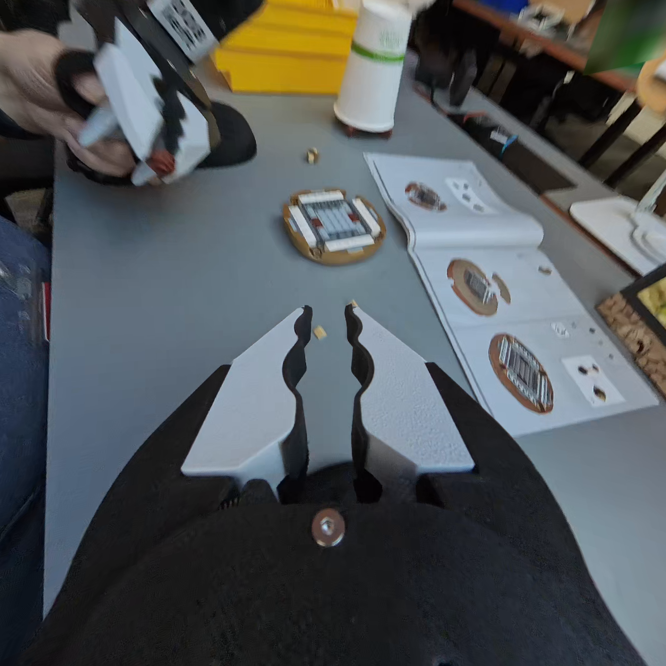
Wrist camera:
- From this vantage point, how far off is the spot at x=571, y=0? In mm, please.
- About 1369mm
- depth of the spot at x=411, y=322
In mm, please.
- About 250mm
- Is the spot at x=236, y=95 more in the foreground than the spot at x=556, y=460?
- No
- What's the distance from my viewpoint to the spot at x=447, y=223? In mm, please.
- About 315mm
